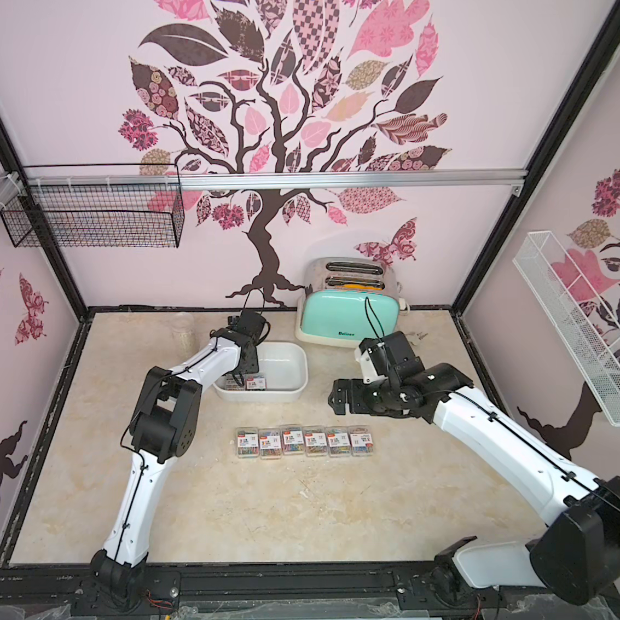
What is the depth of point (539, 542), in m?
0.45
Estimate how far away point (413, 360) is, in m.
0.63
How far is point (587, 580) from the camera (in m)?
0.41
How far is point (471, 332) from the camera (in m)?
1.23
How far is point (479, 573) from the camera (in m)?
0.61
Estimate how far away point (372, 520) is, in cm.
84.2
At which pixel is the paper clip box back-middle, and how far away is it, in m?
(339, 437), 0.932 m
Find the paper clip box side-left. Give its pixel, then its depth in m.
(271, 439), 0.930 m
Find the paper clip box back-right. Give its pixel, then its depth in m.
(316, 438), 0.932 m
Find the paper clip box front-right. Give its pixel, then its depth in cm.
(361, 444), 92.8 cm
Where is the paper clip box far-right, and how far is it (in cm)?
(292, 436), 93.5 cm
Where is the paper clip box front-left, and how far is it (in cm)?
(247, 439), 93.0 cm
